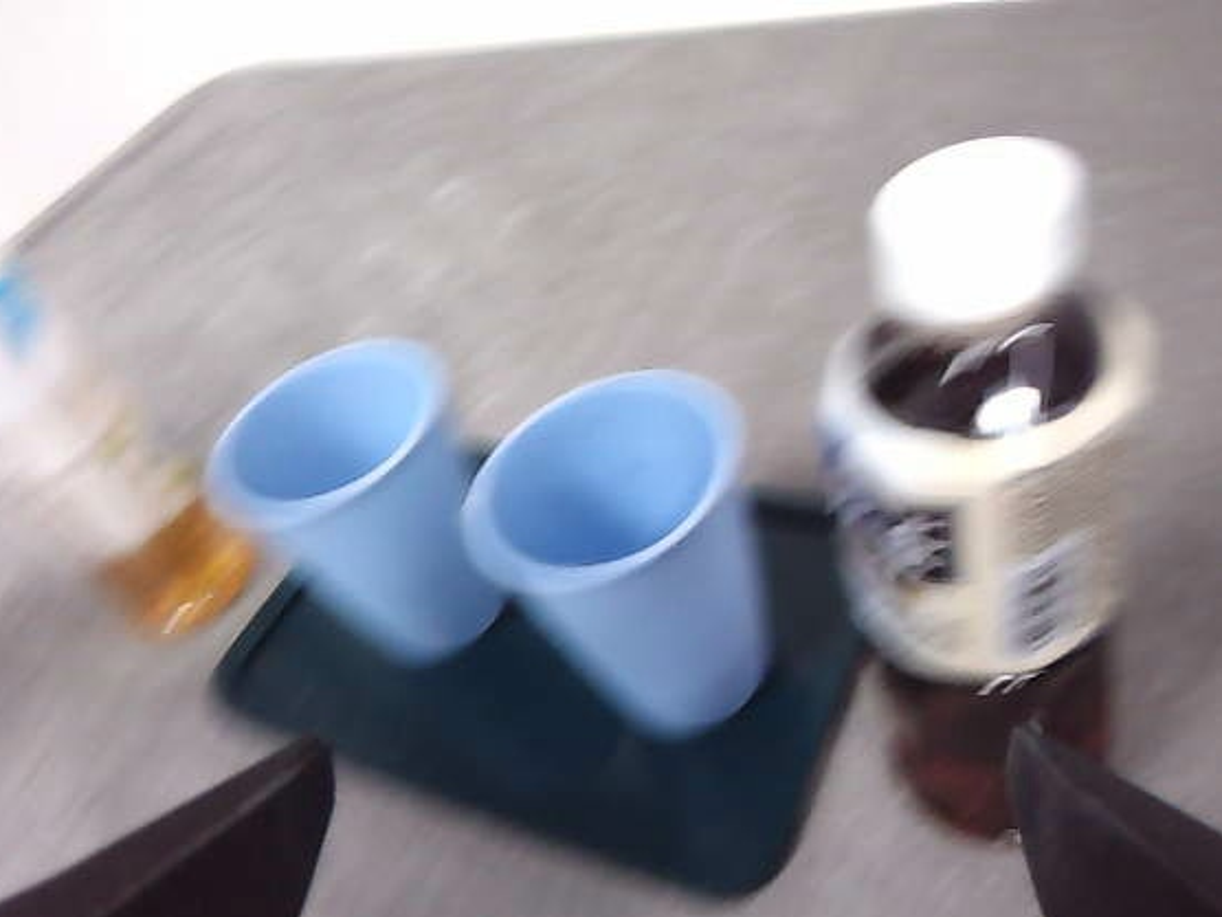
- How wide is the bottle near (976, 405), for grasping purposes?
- 6.1 cm
